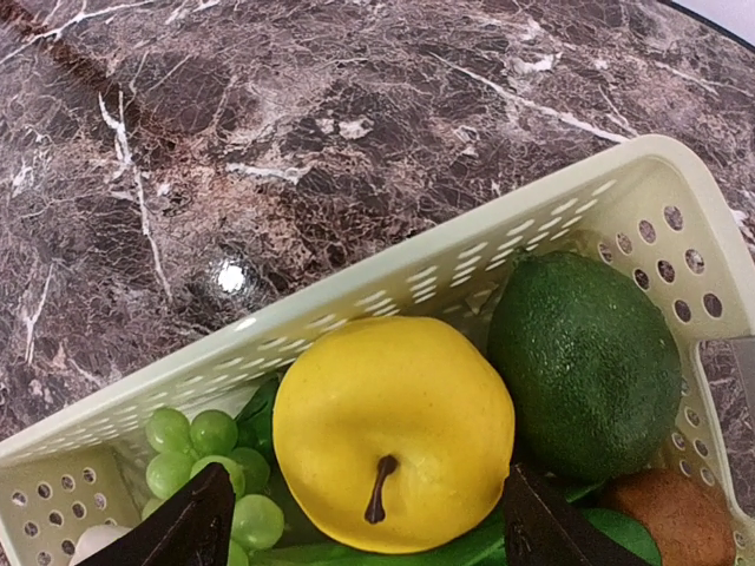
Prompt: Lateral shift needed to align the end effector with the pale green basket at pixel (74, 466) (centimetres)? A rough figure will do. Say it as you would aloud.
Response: left fifteen centimetres

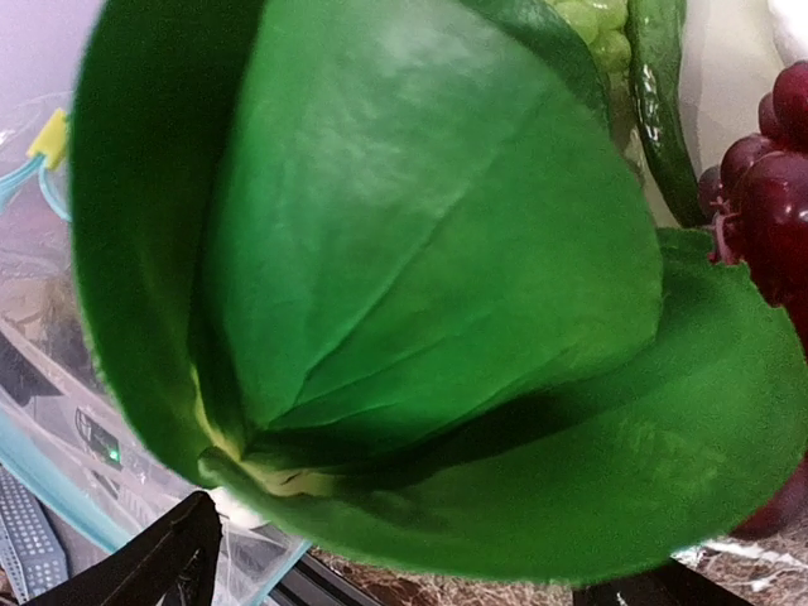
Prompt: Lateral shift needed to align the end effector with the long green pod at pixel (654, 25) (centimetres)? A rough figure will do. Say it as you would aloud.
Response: right ten centimetres

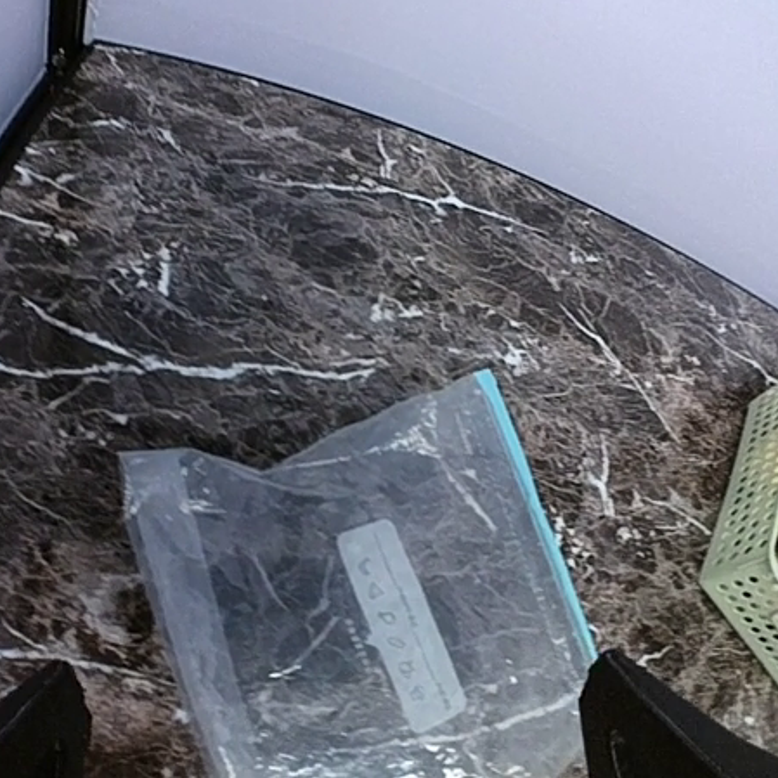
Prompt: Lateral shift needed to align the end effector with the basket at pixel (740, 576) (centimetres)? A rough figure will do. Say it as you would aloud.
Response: right thirty-two centimetres

